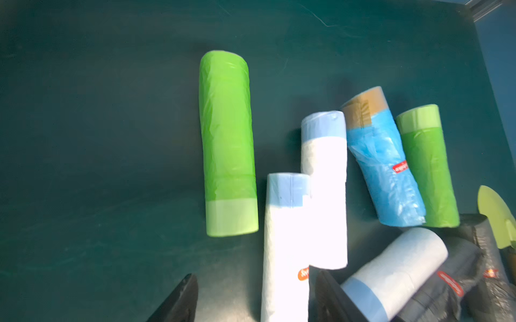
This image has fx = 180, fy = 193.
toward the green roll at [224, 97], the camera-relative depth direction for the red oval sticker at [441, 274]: closer
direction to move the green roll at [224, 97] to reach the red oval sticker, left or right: right
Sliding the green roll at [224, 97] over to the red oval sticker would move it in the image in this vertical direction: down.
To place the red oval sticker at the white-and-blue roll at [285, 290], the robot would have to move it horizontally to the left in the image.
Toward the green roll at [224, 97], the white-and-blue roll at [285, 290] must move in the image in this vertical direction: up.
